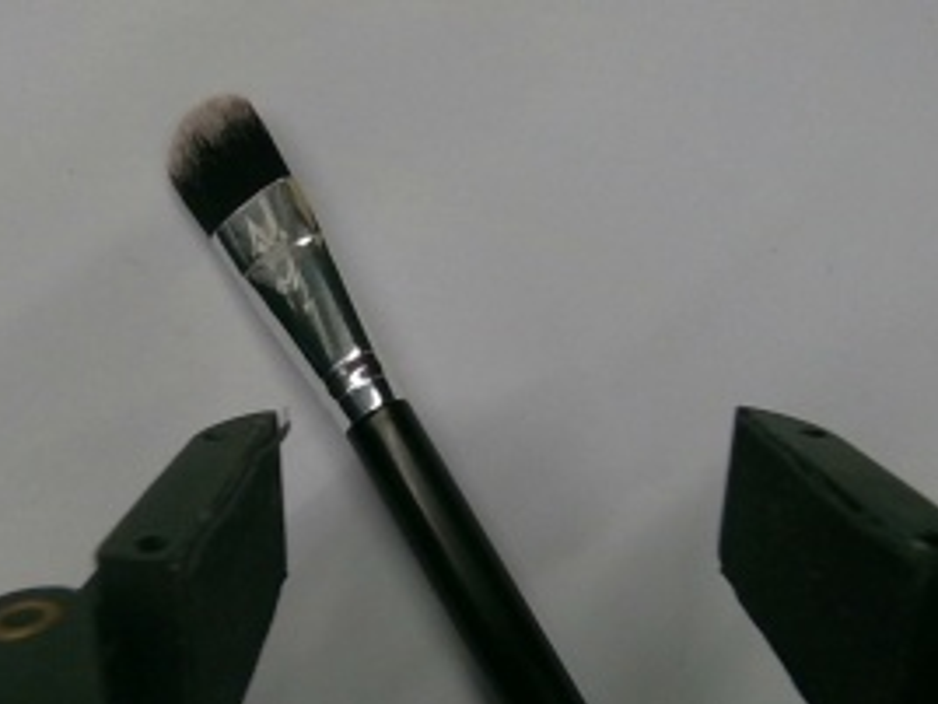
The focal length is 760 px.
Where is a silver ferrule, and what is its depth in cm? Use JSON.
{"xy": [271, 236], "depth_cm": 13.7}
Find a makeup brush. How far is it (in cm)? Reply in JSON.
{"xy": [243, 201], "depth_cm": 13.9}
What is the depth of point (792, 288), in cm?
13.8
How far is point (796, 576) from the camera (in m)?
0.084
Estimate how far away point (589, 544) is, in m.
0.128
